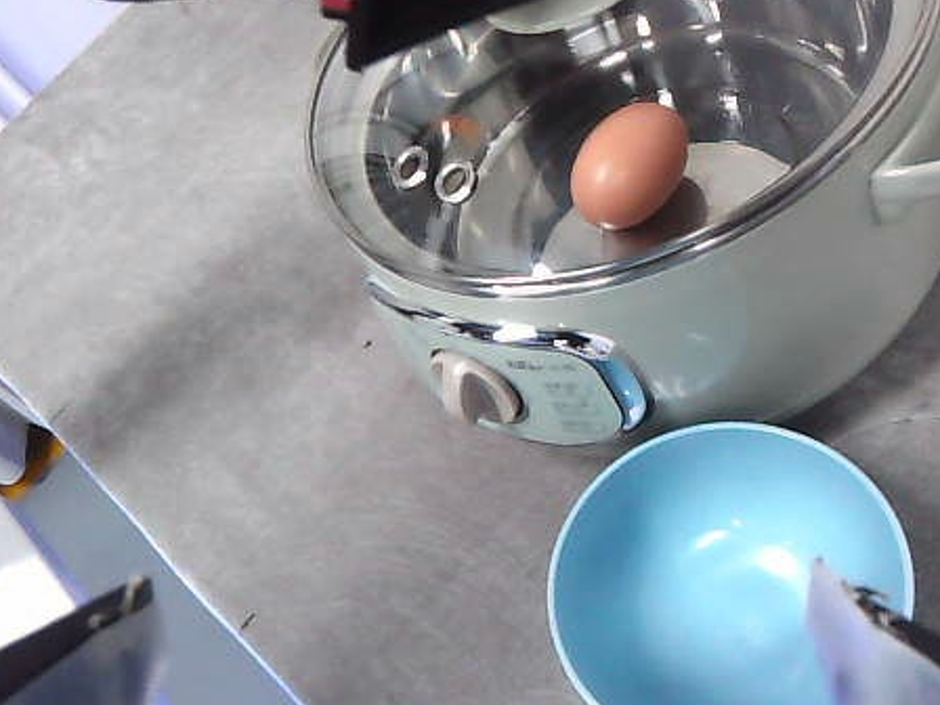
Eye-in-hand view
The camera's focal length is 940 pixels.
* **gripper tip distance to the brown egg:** 12 inches
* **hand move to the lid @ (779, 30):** 5 inches to the right, 3 inches up, 12 inches forward
